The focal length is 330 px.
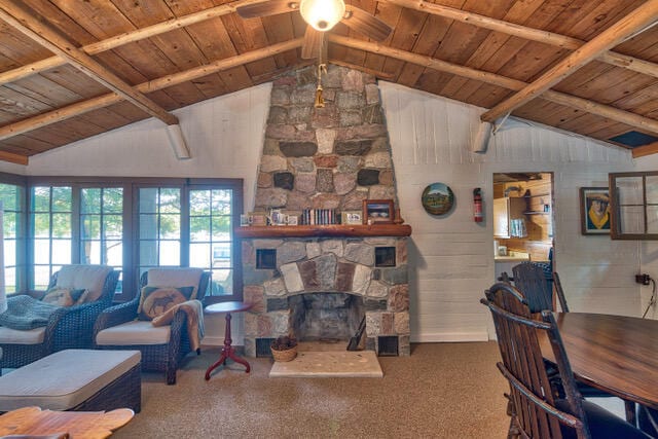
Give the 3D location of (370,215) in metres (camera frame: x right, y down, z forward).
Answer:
(0.47, -0.05, 3.72)

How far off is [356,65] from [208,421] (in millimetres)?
3751

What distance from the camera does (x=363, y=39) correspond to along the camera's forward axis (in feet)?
10.6

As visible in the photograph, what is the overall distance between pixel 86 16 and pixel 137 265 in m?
2.60

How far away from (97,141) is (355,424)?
4.05 m

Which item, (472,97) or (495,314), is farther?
(472,97)

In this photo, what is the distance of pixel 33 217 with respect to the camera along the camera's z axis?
3.84 m

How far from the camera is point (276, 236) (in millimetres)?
3525

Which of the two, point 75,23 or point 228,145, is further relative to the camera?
point 228,145

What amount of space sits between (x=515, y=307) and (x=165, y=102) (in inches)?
153

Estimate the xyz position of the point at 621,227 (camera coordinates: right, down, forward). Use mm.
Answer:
(3262, 92, 3676)

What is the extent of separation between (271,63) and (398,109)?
61.7 inches

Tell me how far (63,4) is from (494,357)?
180 inches

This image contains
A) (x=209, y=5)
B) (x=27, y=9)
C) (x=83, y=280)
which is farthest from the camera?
(x=83, y=280)

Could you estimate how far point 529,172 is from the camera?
4.00 m

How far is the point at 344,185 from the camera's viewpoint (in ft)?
12.5

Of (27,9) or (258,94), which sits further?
(258,94)

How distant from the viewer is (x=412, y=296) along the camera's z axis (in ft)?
12.9

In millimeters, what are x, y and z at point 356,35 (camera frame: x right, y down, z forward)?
(264, -1784, 3195)

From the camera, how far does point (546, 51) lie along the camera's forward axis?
105 inches

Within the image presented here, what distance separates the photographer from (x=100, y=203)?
12.8 ft

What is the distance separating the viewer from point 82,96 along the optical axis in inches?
122

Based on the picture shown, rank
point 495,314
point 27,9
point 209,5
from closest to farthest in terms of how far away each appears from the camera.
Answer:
point 495,314 → point 27,9 → point 209,5
